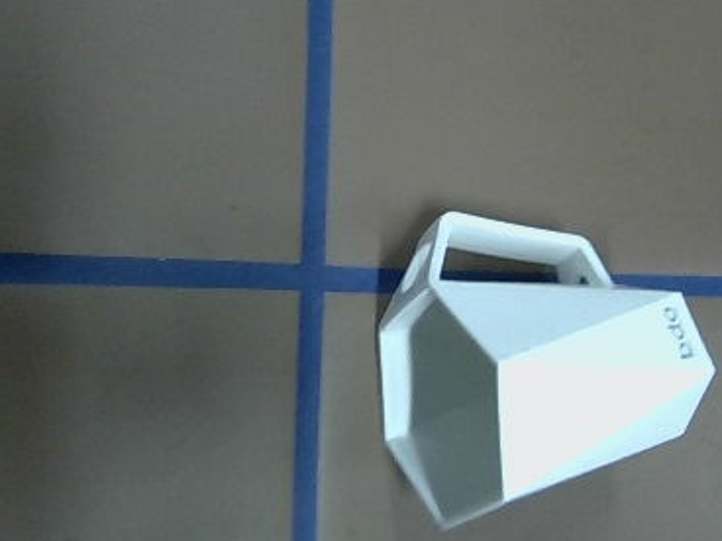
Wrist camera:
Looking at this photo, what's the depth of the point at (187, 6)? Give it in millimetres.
Roughly 331mm from the viewpoint.
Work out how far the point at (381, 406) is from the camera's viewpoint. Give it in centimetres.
Somewhere near 36.3cm.
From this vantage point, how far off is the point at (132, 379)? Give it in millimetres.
The camera is 324mm from the point at (132, 379).
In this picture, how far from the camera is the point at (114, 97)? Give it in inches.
I'd estimate 12.5in.
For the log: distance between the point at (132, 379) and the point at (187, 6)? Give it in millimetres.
It's about 135mm.
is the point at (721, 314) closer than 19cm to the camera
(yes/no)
no
